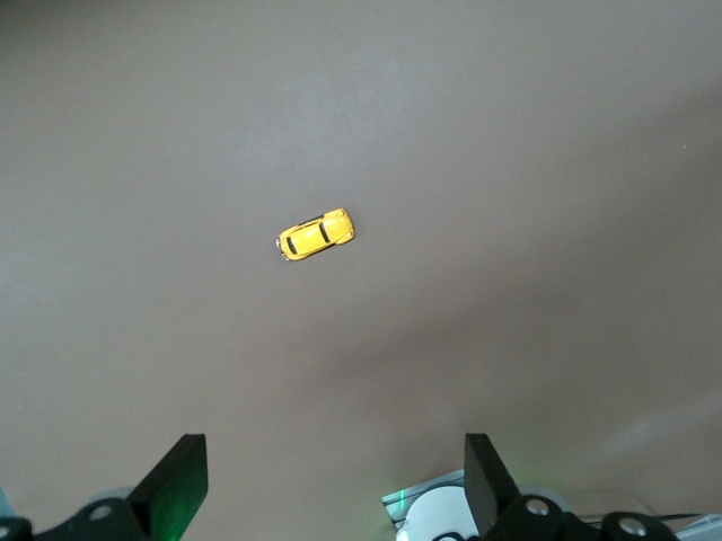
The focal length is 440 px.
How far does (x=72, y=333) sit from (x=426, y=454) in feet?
1.94

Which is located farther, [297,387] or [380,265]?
[297,387]

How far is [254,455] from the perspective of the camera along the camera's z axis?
28.10 inches

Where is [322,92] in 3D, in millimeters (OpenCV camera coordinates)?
(-58, -248, 592)

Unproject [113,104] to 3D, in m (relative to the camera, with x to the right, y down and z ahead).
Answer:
(-0.349, -0.238, 0.602)

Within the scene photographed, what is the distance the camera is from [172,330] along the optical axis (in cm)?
67.1

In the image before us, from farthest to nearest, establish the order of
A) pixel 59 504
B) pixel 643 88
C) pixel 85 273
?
pixel 59 504
pixel 85 273
pixel 643 88

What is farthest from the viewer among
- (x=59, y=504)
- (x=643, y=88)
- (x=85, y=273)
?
(x=59, y=504)

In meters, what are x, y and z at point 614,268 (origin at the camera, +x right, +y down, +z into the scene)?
(0.365, -0.010, 0.634)

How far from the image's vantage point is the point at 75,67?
1.943ft

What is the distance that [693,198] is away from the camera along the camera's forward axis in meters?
0.61

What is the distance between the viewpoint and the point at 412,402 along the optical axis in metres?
0.69

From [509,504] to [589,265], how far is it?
23.84 inches

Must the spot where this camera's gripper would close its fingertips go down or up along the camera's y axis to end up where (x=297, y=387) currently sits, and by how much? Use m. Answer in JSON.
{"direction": "down", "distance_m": 0.113}

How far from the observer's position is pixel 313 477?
72.0cm

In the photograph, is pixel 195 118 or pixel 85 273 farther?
pixel 85 273

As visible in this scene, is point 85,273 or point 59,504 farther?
point 59,504

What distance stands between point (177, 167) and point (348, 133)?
247 millimetres

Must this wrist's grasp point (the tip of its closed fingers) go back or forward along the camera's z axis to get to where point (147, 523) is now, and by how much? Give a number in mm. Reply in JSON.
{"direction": "back", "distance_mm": 53}

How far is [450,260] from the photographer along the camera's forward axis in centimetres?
63.8

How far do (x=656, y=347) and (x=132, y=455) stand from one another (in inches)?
33.52

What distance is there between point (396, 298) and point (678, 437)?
50.6 centimetres

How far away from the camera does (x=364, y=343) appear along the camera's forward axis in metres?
0.67

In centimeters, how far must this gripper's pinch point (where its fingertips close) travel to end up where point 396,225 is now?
48.7

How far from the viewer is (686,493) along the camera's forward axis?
0.71 m

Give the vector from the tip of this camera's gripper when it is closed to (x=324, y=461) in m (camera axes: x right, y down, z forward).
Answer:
(-0.055, 0.243, 0.549)

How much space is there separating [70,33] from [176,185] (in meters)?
0.24
